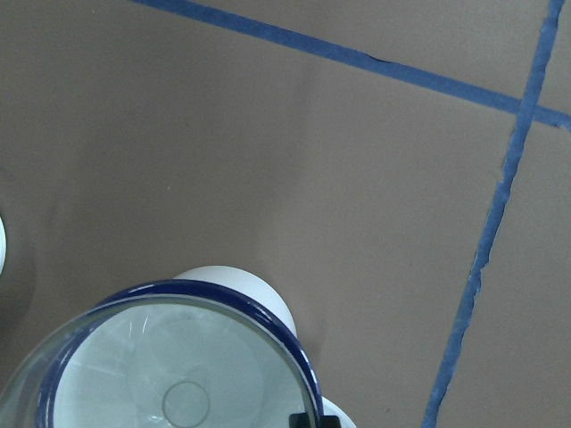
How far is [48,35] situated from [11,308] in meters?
0.17

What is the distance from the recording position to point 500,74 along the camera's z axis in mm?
249

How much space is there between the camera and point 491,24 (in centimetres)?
24.7

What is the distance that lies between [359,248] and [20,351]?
0.22 metres

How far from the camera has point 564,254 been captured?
253 mm

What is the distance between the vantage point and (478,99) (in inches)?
9.81

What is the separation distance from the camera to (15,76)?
0.25 m

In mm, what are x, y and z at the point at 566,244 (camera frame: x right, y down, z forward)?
(172, 18, 253)

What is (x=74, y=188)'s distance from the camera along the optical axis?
25.0 centimetres

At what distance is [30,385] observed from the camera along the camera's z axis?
0.17 metres

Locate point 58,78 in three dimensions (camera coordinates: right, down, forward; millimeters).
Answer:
(-136, -83, 248)

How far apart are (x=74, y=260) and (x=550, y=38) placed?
31.7 cm

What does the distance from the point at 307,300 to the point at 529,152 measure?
0.531ft

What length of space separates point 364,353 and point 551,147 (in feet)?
0.56

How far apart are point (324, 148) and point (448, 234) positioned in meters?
0.09

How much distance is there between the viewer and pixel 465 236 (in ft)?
0.83

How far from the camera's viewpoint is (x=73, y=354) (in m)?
0.17

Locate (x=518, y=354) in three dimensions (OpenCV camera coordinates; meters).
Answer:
(0.145, 0.086, 0.256)
